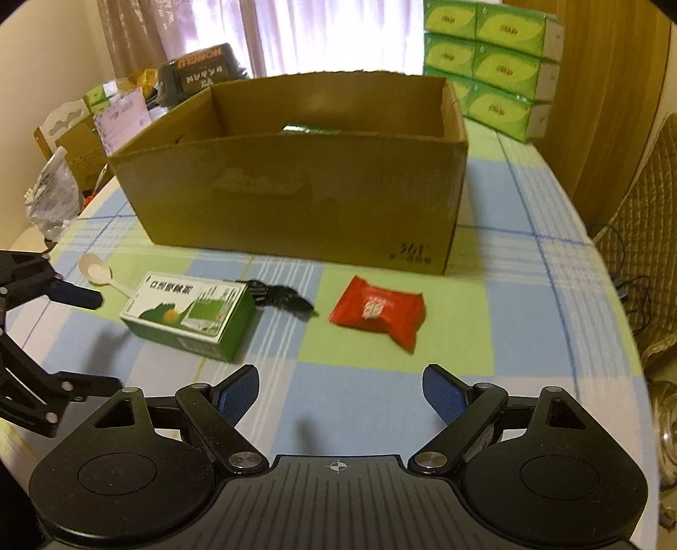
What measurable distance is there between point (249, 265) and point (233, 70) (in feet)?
1.67

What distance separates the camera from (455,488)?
48 millimetres

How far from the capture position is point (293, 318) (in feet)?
0.82

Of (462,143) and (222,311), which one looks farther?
(222,311)

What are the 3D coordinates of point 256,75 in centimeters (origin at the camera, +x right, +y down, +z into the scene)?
(-38.8, -101.1, 119.8)

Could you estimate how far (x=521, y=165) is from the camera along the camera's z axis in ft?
1.28

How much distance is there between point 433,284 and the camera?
0.26 metres

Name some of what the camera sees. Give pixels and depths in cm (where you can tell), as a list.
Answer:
- red foil snack packet [379,313]: 22.4 cm
- checked blue-and-green tablecloth [529,339]: 21.8 cm
- open brown cardboard box [296,199]: 23.8 cm
- black coiled cable [279,294]
- white plastic spoon [100,271]: 30.2 cm

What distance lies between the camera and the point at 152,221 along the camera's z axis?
0.977 ft

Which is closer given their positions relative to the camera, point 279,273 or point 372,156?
point 372,156

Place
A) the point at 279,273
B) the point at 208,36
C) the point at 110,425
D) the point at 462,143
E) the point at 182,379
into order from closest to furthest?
the point at 110,425 → the point at 462,143 → the point at 182,379 → the point at 279,273 → the point at 208,36

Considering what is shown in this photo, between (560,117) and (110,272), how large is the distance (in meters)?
0.92

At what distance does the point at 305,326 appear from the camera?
0.24 meters

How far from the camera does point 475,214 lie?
319mm

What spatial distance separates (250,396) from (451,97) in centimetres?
28.8

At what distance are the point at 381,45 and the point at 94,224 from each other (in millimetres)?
1328

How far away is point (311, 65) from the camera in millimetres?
1180

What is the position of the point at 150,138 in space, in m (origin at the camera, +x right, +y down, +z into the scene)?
(-0.215, -0.173, 0.283)
